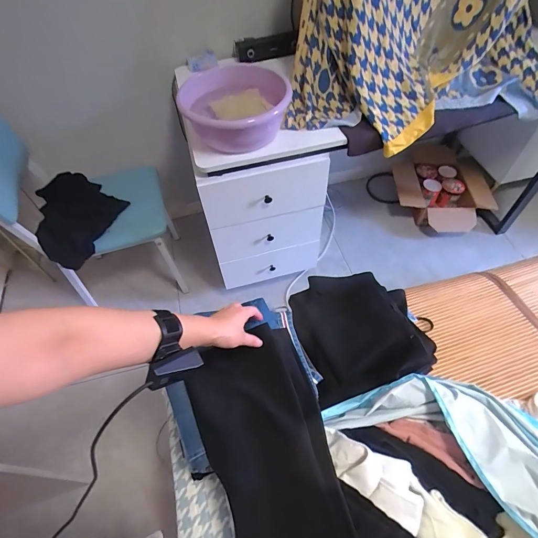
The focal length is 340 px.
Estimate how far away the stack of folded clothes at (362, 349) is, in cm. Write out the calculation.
Endpoints: (312, 276), (355, 397)
Real size ≈ 27.2 cm
Size in pixels = √((355 − 312)² + (397 − 276)²) = 128 px
Distance = focal length × real size / size in pixels = 340 × 27.2 / 128 = 72.2 cm
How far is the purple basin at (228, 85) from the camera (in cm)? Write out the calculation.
Endpoints: (176, 101), (291, 101)
Real size ≈ 31.8 cm
Size in pixels = 291 − 176 = 115 px
Distance = focal length × real size / size in pixels = 340 × 31.8 / 115 = 94.0 cm
